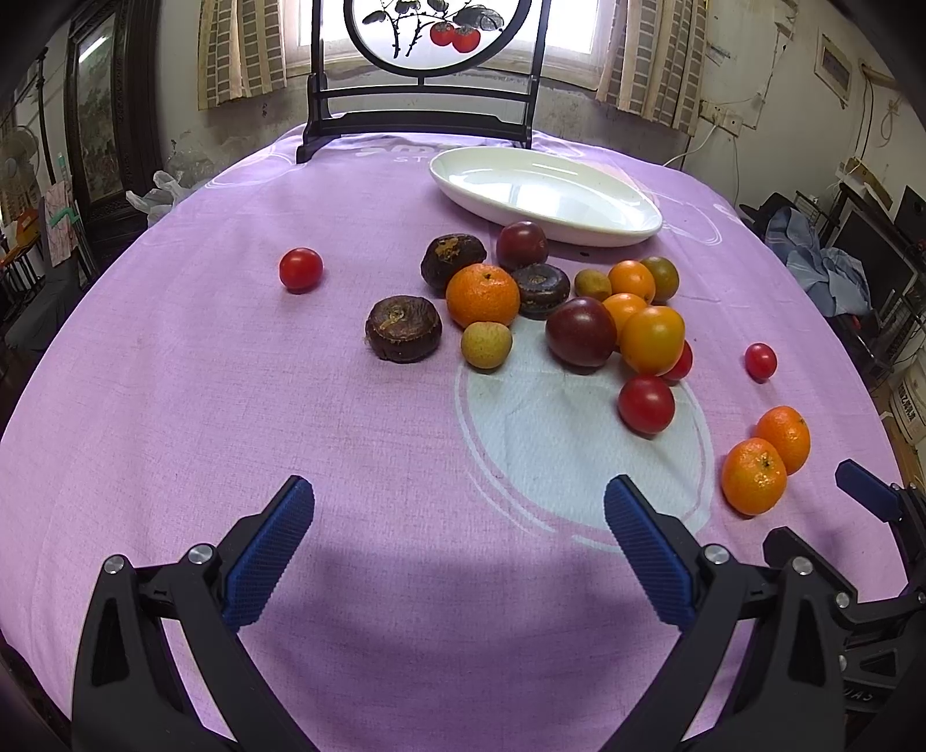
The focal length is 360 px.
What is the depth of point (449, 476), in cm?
15.4
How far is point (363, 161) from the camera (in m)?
0.399
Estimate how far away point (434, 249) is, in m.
0.205
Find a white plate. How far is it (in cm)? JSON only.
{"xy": [580, 205], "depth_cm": 35.5}
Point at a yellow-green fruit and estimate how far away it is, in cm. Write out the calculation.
Pixel: (487, 341)
Edge pixels: (460, 345), (511, 345)
Size in the image = 511 - 460 = 51 px
Actual size ~ 2.6 cm
Depth = focal length * actual size / size in the image = 360 * 2.6 / 51 = 18.4 cm
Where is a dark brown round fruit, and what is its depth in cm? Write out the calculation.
Pixel: (403, 324)
Edge pixels: (366, 329), (441, 329)
Size in the image = 441 - 366 = 75 px
Actual size ~ 4.1 cm
Depth = focal length * actual size / size in the image = 360 * 4.1 / 75 = 19.7 cm
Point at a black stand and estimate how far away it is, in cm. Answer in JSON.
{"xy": [323, 129], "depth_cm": 45.1}
